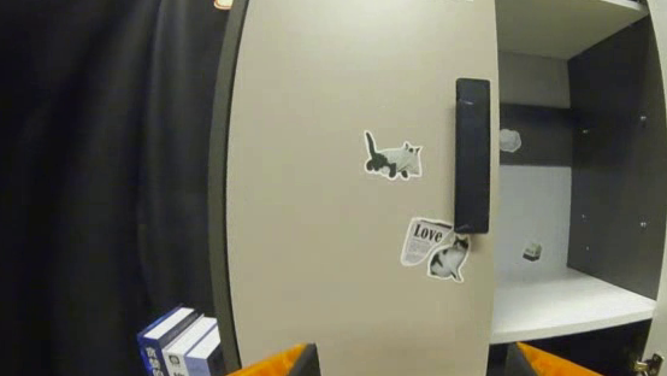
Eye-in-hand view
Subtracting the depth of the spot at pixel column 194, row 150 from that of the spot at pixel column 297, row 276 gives -453mm.
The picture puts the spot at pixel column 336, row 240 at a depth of 335mm.
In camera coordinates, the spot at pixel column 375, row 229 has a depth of 332mm.
